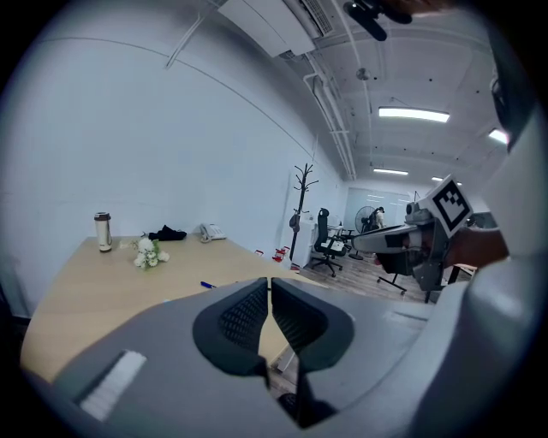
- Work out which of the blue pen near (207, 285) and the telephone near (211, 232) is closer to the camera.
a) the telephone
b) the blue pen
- b)
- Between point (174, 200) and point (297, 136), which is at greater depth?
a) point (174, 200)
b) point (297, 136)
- b)
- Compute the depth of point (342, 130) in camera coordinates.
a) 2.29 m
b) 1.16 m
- a)
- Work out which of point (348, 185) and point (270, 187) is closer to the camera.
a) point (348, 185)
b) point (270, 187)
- b)
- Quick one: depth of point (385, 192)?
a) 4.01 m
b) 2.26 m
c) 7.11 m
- a)
